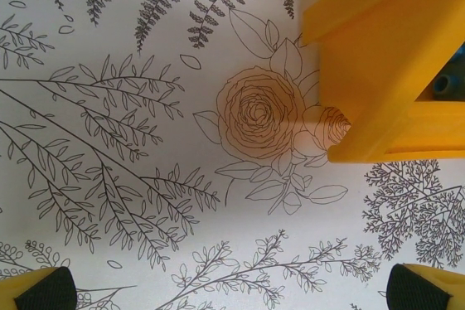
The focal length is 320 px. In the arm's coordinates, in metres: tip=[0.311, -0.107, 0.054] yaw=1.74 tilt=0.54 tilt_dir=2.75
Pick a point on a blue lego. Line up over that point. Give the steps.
Blue lego: pixel (462, 79)
Going straight down, the gripper lands at: (199, 247)
Gap right in the image ~ 0.116 m
Gap up in the image ~ 0.069 m
Image right, in the arm's axes = (cos(yaw), sin(yaw)) = (cos(1.74), sin(1.74)) = (-0.168, 0.986)
Image up, in the arm's axes = (-sin(yaw), cos(yaw)) = (-0.986, -0.168)
Move = gap right * image right + gap up * image up = 0.116 * (-0.168, 0.986) + 0.069 * (-0.986, -0.168) = (-0.088, 0.103) m
New position = tip + move = (0.311, -0.107) + (-0.088, 0.103) = (0.223, -0.004) m
Distance to move = sqrt((-0.088)**2 + 0.103**2) = 0.135 m
Lined up to begin with (within 0.02 m)? 0.135 >= 0.02, so no
